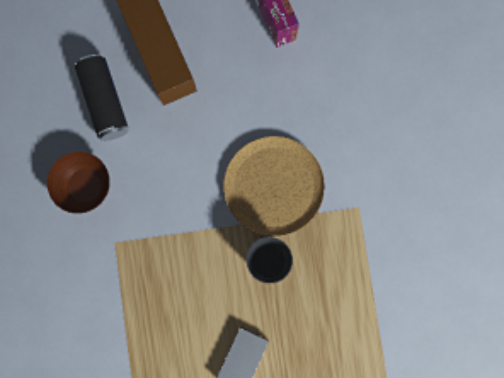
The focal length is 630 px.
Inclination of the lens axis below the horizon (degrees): 82
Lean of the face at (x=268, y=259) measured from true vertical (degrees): 90
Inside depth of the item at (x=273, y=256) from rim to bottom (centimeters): 7.1
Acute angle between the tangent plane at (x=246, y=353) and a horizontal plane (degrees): 0
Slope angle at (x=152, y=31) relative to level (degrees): 0
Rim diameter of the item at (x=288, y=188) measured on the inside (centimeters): 16.4
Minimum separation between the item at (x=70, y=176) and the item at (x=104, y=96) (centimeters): 3.1
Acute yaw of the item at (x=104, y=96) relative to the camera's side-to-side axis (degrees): 71
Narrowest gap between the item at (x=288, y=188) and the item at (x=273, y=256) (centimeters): 1.1
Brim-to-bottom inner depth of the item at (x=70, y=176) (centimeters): 3.7
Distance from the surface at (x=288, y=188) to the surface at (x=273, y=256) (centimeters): 11.6
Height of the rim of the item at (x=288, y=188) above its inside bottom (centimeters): 1.3
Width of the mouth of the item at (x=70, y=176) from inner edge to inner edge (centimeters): 9.9
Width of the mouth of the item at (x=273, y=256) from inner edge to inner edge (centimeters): 6.8
